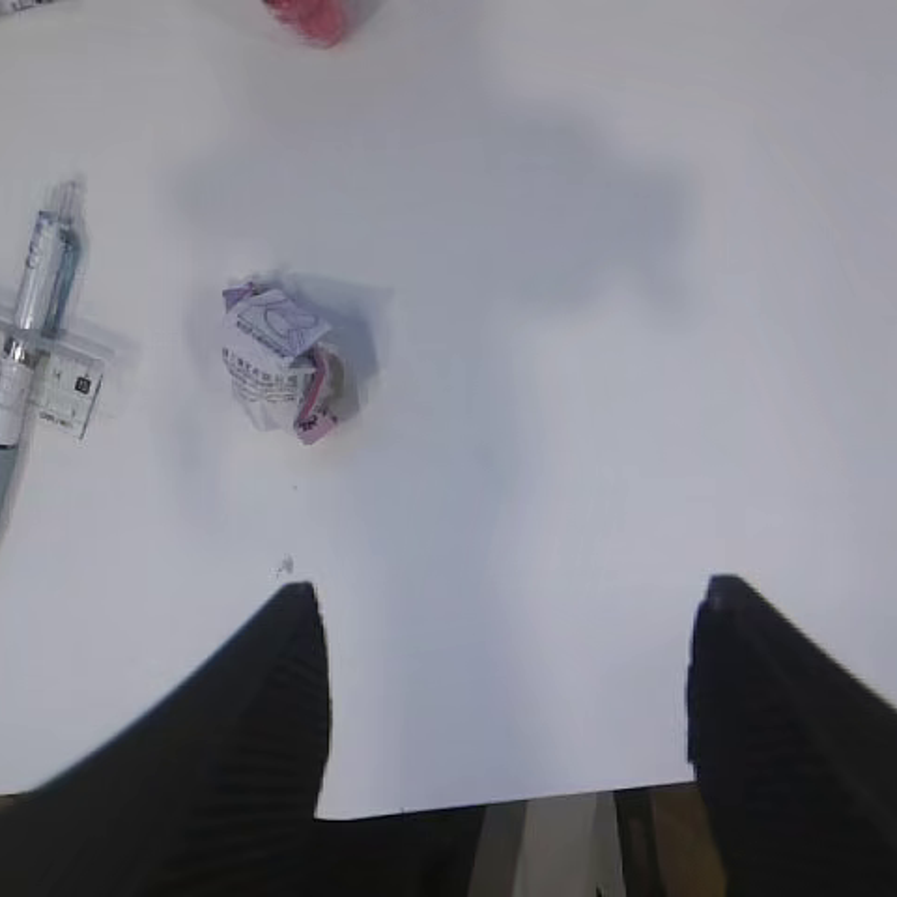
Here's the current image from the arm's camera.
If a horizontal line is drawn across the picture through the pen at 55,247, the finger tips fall below it.
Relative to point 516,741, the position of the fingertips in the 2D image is higher.
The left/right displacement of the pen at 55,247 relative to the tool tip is 5.9 inches left.
